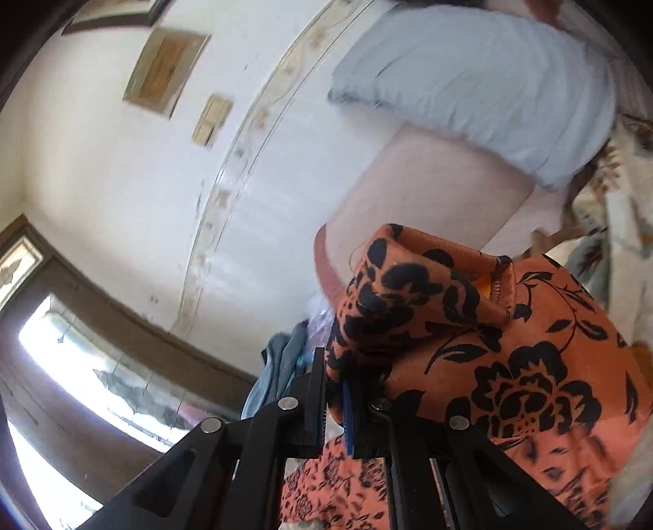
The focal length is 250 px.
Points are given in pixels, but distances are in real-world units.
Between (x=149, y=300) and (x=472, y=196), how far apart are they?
4.637 feet

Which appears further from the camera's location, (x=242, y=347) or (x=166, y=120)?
(x=242, y=347)

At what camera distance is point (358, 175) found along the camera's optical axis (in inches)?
27.08

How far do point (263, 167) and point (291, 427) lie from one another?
76.6 centimetres

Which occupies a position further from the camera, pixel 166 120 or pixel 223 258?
pixel 223 258

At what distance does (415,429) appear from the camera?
6.4 centimetres

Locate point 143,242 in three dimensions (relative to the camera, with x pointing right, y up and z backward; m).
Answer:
(-0.831, 0.199, -0.879)

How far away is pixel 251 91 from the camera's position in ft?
1.787

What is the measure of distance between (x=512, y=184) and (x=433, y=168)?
16.2 centimetres

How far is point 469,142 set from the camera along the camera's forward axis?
355 mm

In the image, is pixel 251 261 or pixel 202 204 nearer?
pixel 202 204

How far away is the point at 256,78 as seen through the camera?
0.517 metres

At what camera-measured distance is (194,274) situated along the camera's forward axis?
960mm

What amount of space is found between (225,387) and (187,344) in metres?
0.301

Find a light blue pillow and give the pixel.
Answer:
(489,77)

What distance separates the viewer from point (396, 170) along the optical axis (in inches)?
19.27

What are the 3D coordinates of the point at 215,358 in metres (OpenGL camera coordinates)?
(-0.599, -0.374, -1.185)

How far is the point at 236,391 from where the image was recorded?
1.149 m
